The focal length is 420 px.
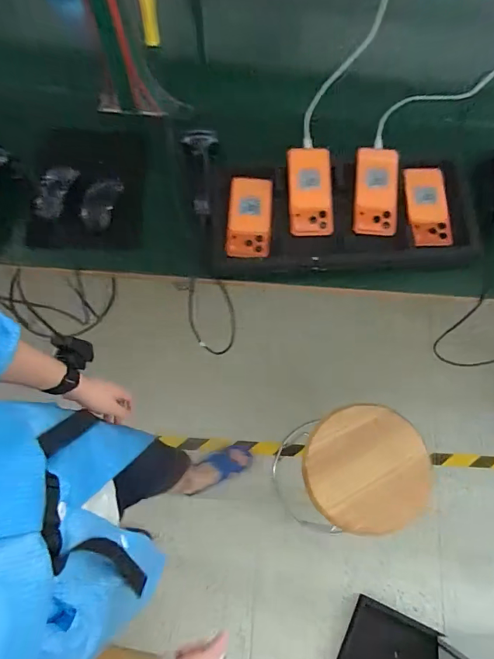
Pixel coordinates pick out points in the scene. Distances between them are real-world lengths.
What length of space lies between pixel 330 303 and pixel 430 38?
30.92 inches

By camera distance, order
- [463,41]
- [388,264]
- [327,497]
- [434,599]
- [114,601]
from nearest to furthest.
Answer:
[114,601]
[388,264]
[327,497]
[434,599]
[463,41]

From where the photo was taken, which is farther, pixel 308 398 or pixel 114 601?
pixel 308 398

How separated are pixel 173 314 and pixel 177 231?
0.703 m

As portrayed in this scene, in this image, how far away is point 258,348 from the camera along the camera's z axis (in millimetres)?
1546

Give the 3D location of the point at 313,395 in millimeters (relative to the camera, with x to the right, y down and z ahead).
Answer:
(245, 255, 1520)

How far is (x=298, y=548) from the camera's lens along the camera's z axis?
4.015 feet

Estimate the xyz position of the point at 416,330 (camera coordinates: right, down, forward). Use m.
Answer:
(0.573, 0.014, 1.422)

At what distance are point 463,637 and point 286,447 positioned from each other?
0.737 metres

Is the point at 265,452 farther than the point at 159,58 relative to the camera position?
No

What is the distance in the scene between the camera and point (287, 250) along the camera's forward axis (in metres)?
0.784

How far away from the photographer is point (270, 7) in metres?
1.259

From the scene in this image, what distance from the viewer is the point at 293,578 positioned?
1188mm

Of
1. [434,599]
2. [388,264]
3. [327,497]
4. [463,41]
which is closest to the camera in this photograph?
[388,264]

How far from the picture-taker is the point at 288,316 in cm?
150.2

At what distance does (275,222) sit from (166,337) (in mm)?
784

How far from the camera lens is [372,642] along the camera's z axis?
1140mm

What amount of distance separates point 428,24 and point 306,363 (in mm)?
1034

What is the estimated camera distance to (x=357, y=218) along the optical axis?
0.797 m

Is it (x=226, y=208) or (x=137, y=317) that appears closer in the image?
(x=226, y=208)

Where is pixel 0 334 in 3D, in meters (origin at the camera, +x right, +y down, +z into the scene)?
(-0.275, 0.010, 0.474)

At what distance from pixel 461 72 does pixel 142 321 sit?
50.12 inches

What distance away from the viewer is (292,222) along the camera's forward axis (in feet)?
2.629
